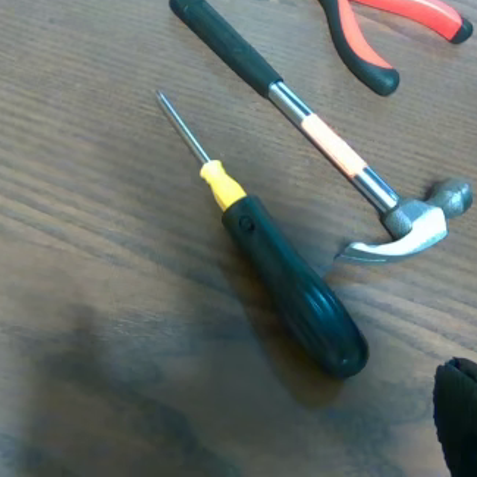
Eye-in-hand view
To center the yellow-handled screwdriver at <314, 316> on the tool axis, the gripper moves 39 millimeters right and 35 millimeters down.
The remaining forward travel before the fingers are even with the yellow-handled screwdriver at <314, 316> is 65 millimeters.
